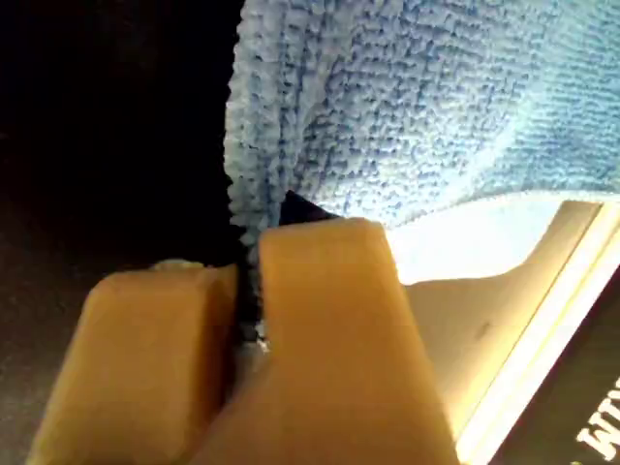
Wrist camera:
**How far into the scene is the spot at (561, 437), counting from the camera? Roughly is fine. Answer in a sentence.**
Relative to the camera, the spot at (561, 437) sits at a depth of 40 centimeters.

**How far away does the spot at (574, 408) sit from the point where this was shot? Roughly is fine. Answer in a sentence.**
Looking through the camera, the spot at (574, 408) is about 39 centimeters away.

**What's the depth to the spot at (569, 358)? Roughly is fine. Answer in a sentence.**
The picture puts the spot at (569, 358) at a depth of 39 centimeters.

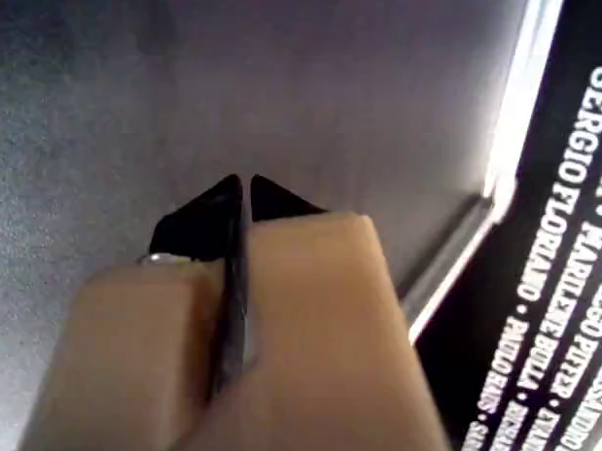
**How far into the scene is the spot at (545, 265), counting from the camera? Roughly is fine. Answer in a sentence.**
Relative to the camera, the spot at (545, 265) sits at a depth of 65 centimeters.

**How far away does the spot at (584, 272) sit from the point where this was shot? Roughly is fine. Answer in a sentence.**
Looking through the camera, the spot at (584, 272) is about 62 centimeters away.

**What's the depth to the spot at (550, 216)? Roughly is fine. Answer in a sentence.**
The picture puts the spot at (550, 216) at a depth of 61 centimeters.

